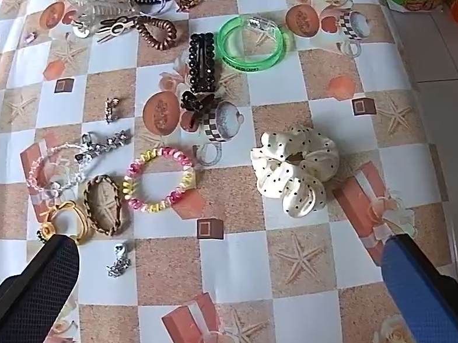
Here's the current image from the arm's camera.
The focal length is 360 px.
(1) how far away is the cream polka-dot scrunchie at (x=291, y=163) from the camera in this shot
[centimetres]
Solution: 32.4
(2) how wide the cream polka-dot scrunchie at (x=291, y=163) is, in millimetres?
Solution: 79
